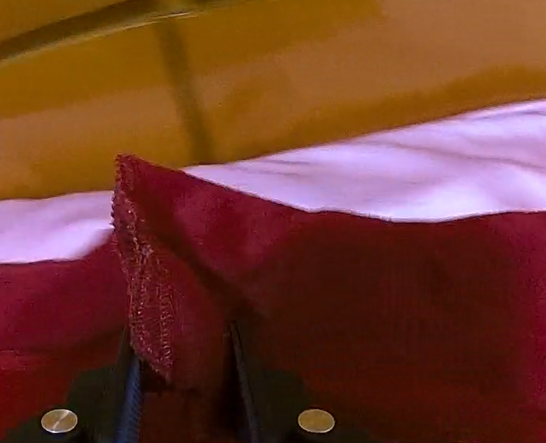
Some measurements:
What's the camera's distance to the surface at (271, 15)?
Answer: That's 356 millimetres.
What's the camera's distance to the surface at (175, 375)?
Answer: That's 101 millimetres.
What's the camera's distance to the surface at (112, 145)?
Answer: That's 418 millimetres.
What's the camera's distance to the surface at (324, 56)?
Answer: That's 384 millimetres.
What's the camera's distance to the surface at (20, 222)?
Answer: That's 345 millimetres.
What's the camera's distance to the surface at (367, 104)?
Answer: That's 418 millimetres.
